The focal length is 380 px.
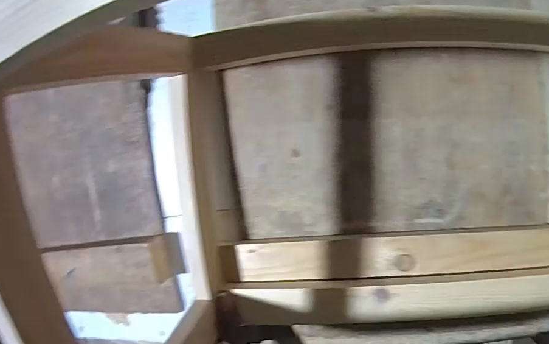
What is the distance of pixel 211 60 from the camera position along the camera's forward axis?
0.369 metres

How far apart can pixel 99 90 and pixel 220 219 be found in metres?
0.215

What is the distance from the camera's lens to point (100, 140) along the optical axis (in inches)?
16.31

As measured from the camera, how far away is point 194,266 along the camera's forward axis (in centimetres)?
35.4

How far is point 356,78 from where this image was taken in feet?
1.138

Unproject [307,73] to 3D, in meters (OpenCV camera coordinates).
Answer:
(0.029, -0.095, 0.357)

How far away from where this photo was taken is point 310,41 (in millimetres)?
346

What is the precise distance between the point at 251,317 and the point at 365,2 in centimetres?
33.6

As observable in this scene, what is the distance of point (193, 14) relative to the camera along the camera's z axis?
0.377 meters

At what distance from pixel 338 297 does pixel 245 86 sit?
22.4cm

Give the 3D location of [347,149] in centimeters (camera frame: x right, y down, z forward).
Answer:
(6.9, -2.2, 35.9)

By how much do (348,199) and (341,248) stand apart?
49 millimetres

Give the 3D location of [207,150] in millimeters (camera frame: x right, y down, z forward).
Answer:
(-68, -23, 384)

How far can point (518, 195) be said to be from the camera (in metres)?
0.321

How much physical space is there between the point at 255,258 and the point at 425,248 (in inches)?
6.62

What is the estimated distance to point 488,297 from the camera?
1.006 ft

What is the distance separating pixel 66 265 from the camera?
0.419 m
